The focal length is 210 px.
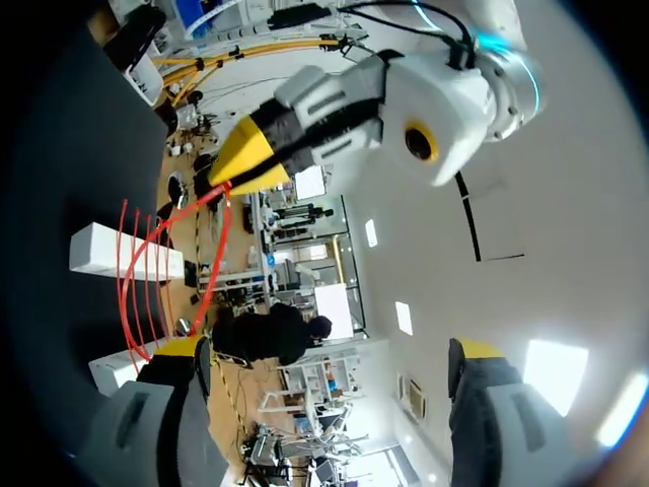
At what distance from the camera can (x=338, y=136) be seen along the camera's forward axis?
137mm

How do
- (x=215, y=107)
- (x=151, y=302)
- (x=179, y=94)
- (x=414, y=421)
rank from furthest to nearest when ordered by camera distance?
(x=414, y=421) → (x=215, y=107) → (x=179, y=94) → (x=151, y=302)

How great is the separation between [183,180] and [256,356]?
180.6 centimetres

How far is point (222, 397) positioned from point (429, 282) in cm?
286.7

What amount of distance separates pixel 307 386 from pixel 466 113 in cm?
479.4

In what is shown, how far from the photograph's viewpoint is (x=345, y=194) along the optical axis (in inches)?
248.29

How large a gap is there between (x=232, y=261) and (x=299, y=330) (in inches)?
76.53

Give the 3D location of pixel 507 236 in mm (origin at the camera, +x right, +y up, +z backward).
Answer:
(1368, 89, -1224)

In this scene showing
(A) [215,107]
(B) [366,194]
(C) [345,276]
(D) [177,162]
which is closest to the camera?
(D) [177,162]

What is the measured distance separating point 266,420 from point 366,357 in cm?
280.6

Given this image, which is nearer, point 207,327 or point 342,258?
point 207,327

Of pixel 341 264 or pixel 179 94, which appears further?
pixel 341 264

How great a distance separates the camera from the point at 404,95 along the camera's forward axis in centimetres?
9.4

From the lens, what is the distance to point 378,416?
4.15 m

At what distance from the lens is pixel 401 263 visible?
354.3cm

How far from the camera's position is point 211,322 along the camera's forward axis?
6.295ft

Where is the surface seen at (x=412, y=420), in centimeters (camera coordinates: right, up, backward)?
(171.1, -357.2, -311.6)

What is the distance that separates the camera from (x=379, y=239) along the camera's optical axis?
4.53 m

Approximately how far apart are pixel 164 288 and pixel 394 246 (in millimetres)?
3490

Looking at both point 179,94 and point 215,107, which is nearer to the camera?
point 179,94

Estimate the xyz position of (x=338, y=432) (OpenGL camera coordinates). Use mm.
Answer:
(104, -2293, -1925)

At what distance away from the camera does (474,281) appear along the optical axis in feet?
5.62

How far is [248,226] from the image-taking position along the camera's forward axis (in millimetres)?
3934
